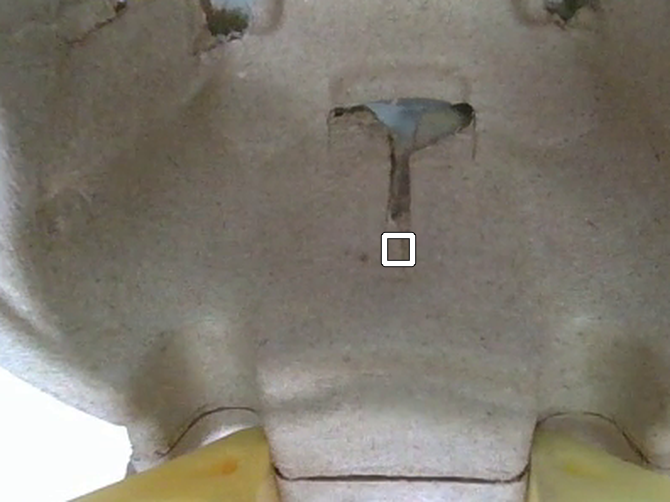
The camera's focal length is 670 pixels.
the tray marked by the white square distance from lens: 9.1 centimeters
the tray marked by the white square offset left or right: 0.1 centimeters left
